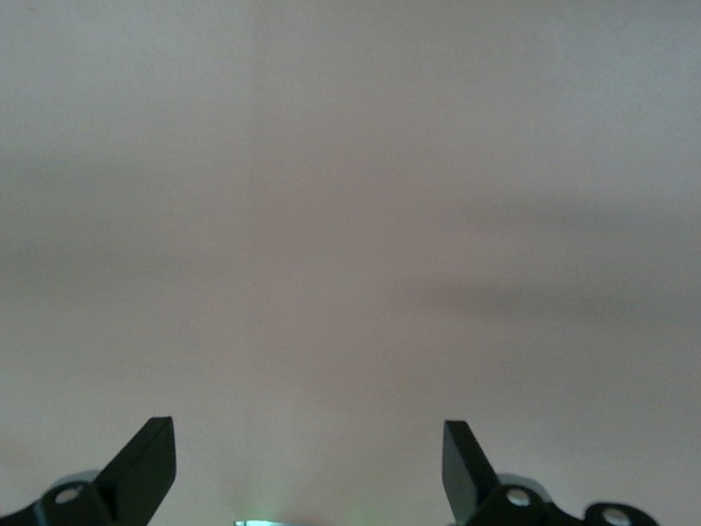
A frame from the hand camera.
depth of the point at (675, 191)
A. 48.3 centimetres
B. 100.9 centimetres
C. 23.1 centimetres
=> A
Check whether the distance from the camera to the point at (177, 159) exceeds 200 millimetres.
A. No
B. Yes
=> B
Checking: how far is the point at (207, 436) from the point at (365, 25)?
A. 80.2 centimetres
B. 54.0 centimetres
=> B
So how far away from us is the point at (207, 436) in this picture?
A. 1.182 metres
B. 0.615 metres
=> B
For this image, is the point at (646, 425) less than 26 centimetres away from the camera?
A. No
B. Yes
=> A
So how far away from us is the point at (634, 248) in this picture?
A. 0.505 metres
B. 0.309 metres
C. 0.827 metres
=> A
